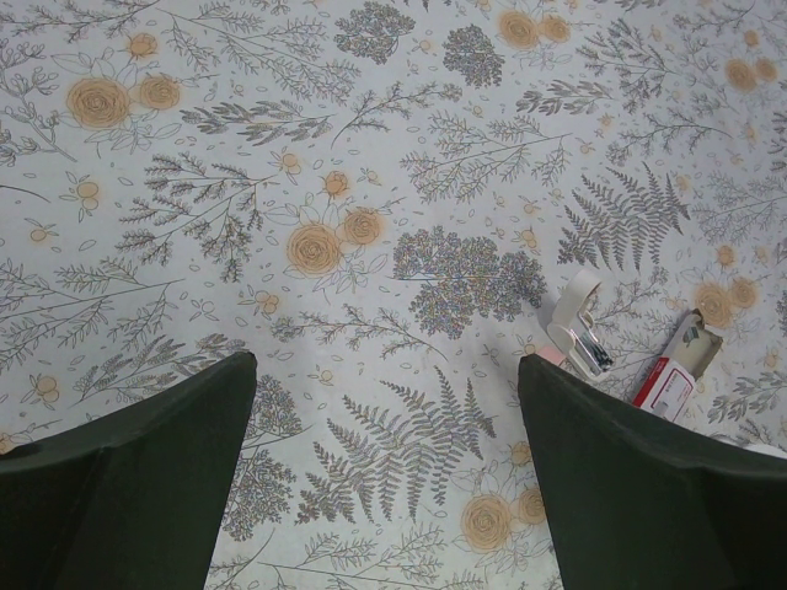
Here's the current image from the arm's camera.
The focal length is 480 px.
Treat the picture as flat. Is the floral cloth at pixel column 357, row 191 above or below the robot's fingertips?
Above
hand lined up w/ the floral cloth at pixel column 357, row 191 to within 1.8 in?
No
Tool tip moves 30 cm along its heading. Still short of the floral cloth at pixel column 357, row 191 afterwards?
No
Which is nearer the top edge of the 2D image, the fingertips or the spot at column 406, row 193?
The spot at column 406, row 193
